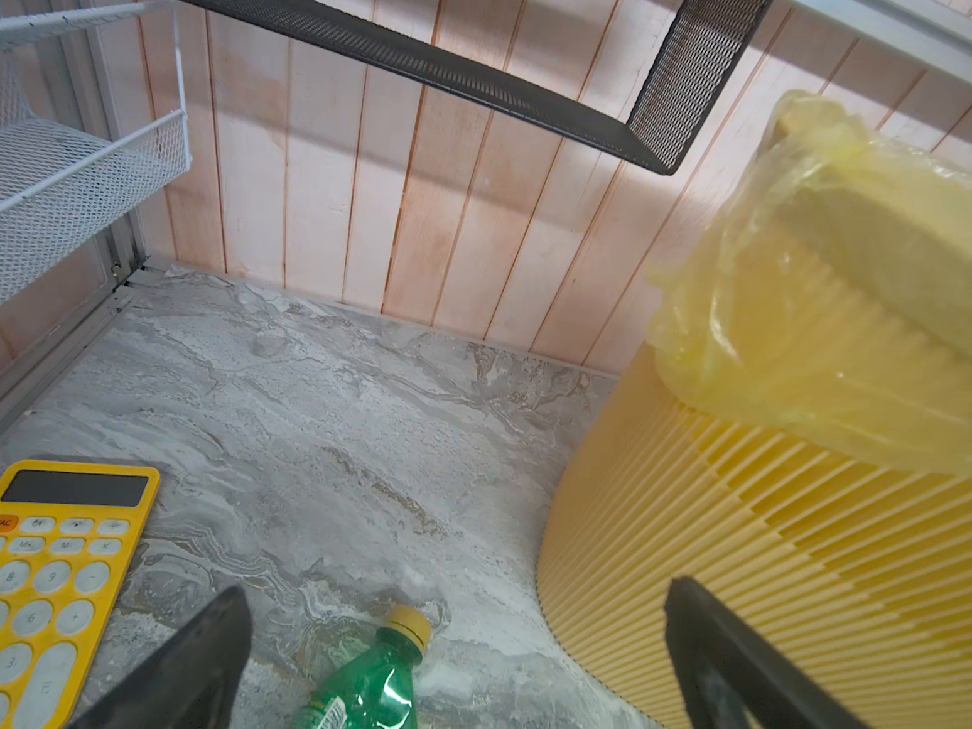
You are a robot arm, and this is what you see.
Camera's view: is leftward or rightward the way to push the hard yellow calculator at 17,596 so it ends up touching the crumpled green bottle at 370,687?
Rightward
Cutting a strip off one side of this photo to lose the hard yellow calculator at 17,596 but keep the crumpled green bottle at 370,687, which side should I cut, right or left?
Left
